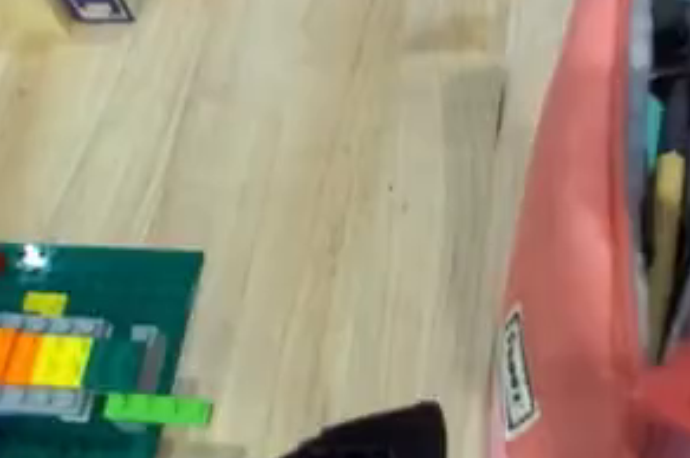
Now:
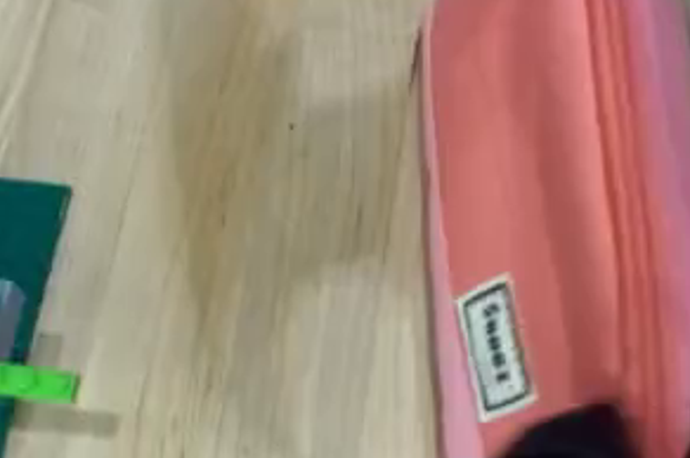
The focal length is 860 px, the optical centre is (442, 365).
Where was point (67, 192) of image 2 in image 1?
[200, 256]
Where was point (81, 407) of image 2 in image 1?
[215, 440]
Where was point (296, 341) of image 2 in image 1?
[400, 374]
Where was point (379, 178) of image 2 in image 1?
[470, 226]
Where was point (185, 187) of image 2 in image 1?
[300, 246]
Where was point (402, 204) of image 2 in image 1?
[492, 247]
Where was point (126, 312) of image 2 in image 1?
[251, 357]
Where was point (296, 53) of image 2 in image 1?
[393, 123]
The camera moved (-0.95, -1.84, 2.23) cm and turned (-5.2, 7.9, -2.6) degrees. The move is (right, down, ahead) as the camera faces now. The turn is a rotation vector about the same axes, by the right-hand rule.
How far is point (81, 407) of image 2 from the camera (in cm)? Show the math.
Same point in image 1: (215, 440)
Lens distortion: small
Without the rotation = (215, 440) rotated by (5.2, -7.9, 2.6) degrees = (82, 350)
Disparity in y = 350 - 407 = -57 px
Pixels from centre = 350 - 365 = -15 px
Depth = (focal length × move down - pixels from centre × move ahead) / disparity = (860 × (-1.84) - (-15) × 2.23) / (-57) = (-1582.4 - (-33.45)) / (-57) = -1548.95 / (-57) = 27.2 cm
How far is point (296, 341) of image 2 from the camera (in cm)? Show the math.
Same point in image 1: (400, 374)
Lens distortion: small
Without the rotation = (400, 374) rotated by (5.2, -7.9, 2.6) degrees = (281, 291)
Disparity in y = 291 - 341 = -50 px
Pixels from centre = 291 - 365 = -74 px
Depth = (focal length × move down - pixels from centre × move ahead) / disparity = (860 × (-1.84) - (-74) × 2.23) / (-50) = (-1582.4 - (-165.02)) / (-50) = -1417.38 / (-50) = 28.3 cm
